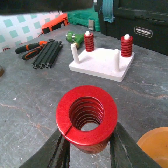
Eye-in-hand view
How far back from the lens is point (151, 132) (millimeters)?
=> approx. 165 mm
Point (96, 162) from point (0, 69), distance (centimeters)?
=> approx. 41.1 cm
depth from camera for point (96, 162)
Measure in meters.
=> approx. 0.211 m
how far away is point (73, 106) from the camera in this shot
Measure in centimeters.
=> approx. 8.2 cm
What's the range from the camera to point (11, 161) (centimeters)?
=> approx. 23.3 cm
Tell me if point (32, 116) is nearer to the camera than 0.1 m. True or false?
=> false
